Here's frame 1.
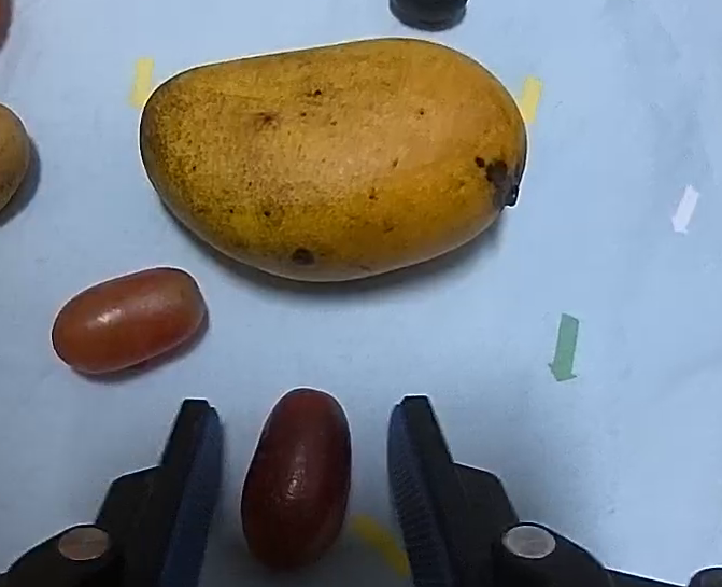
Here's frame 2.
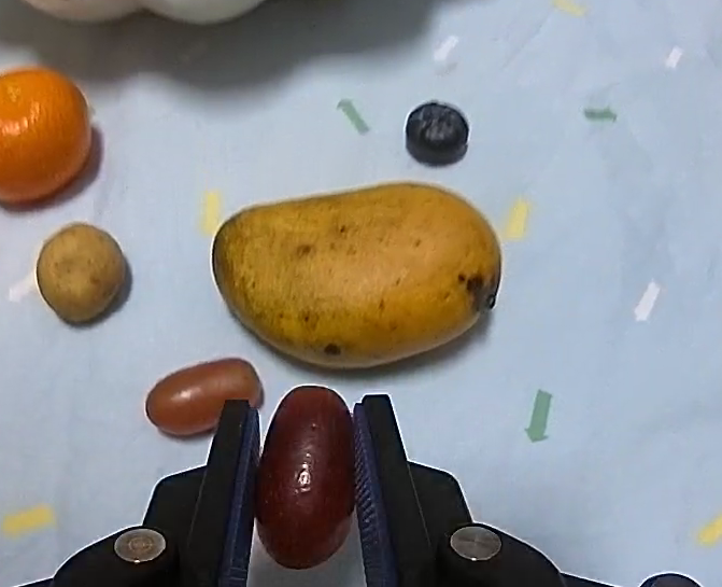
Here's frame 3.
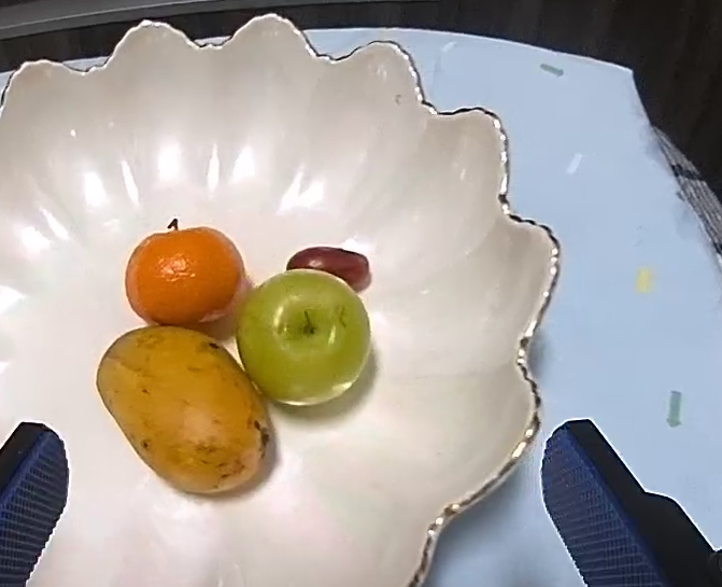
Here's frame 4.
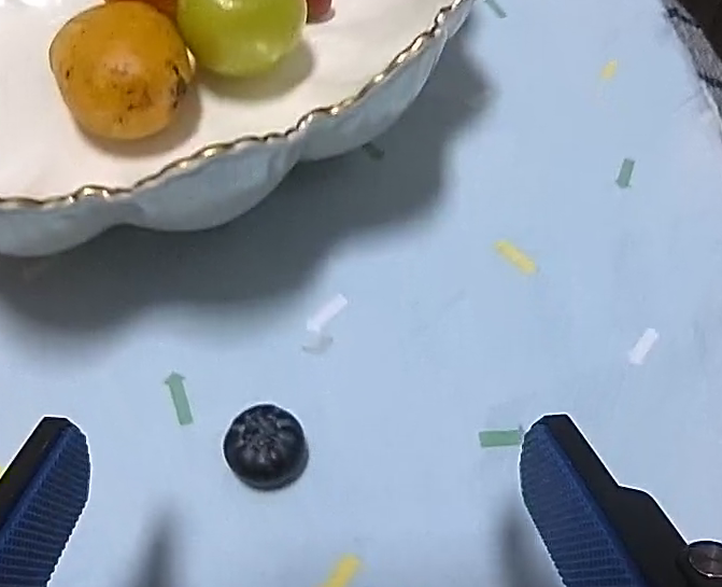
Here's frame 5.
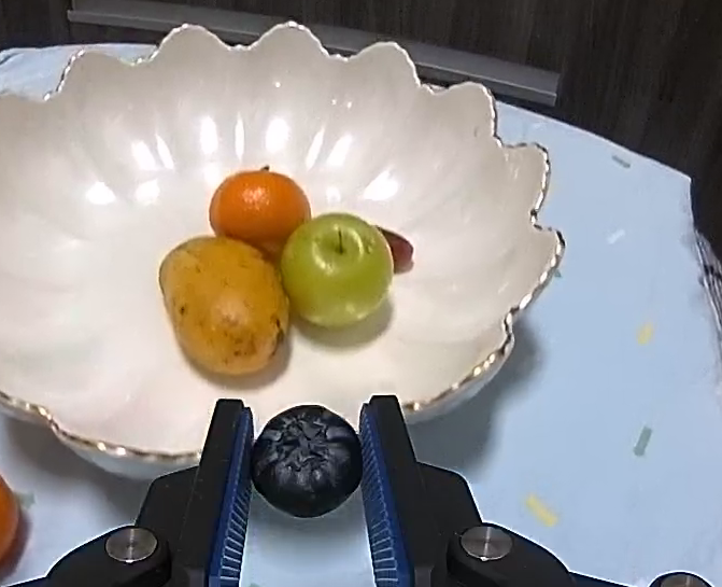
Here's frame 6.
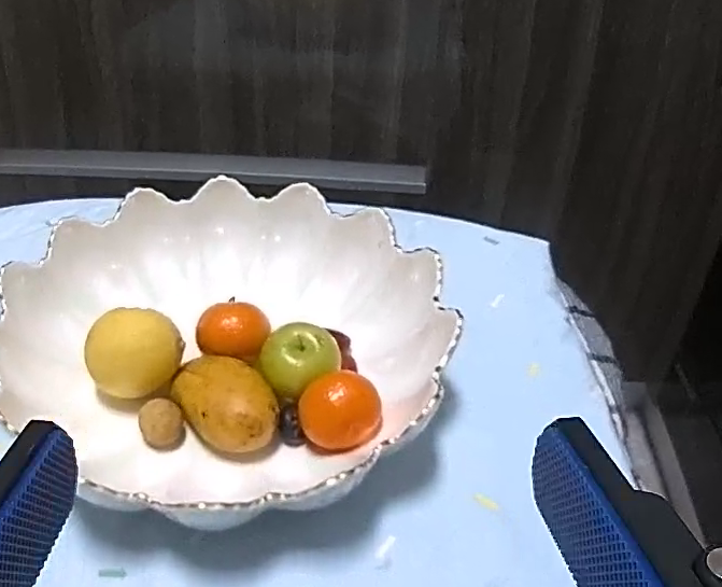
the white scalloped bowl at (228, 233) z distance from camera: 0.48 meters
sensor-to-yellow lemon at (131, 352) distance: 0.36 meters
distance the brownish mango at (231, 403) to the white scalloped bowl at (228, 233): 0.17 meters
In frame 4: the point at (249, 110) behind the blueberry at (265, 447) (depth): 0.07 meters
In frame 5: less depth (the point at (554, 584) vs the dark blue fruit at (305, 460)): the point at (554, 584)
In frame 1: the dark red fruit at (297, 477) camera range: 0.11 meters
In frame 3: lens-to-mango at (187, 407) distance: 0.21 meters
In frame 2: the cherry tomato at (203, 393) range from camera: 0.16 meters
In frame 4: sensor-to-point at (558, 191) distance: 0.22 meters
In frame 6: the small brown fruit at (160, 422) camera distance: 0.35 meters
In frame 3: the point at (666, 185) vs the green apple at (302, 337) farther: the point at (666, 185)
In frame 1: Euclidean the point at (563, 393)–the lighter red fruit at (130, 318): 0.09 meters
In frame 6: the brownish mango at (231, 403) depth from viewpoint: 0.35 meters
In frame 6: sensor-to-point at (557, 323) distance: 0.46 meters
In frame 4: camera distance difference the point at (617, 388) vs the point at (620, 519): 0.10 meters
